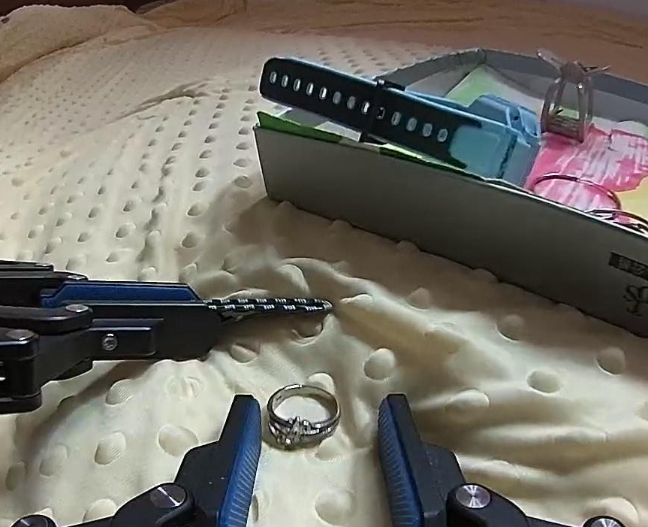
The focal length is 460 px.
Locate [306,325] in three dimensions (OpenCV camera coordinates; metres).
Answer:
(-0.005, 0.019, 0.143)

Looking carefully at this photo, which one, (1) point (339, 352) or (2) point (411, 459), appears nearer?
(2) point (411, 459)

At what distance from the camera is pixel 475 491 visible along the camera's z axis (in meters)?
0.077

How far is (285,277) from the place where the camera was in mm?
158

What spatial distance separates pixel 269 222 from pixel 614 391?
144 mm

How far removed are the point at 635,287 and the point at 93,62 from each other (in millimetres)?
737

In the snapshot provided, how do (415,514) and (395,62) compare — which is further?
(395,62)

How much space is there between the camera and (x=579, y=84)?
240 mm

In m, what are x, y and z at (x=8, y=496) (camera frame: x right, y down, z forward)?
(-0.092, 0.066, 0.099)

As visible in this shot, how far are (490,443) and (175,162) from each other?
0.224 m

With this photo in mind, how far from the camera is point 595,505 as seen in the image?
76 mm

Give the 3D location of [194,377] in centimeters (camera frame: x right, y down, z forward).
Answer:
(-3.8, 3.3, 12.9)

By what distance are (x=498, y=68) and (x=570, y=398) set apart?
31.5 cm

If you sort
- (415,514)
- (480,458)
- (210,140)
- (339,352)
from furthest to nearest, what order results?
(210,140) > (339,352) > (480,458) > (415,514)

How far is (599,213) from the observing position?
0.581 feet

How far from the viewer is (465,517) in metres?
0.071

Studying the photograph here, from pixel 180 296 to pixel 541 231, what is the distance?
4.64 inches

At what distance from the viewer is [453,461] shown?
0.293 ft

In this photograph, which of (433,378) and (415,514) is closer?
(415,514)

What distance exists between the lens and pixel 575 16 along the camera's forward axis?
0.762 m

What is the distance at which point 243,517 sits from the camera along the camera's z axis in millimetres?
84

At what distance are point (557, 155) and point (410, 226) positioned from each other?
0.131 meters

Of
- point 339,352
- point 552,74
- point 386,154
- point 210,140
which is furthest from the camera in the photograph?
point 552,74
